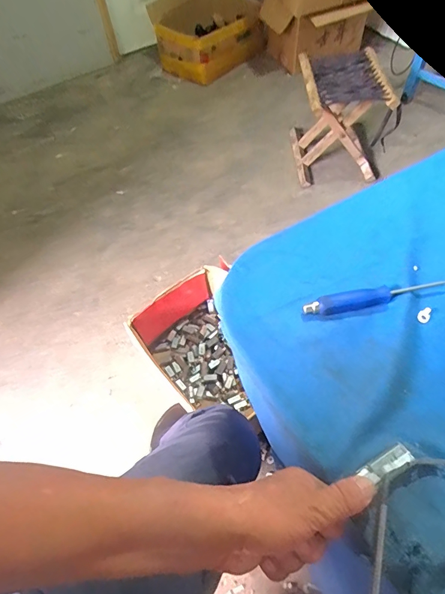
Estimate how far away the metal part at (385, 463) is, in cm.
31.7
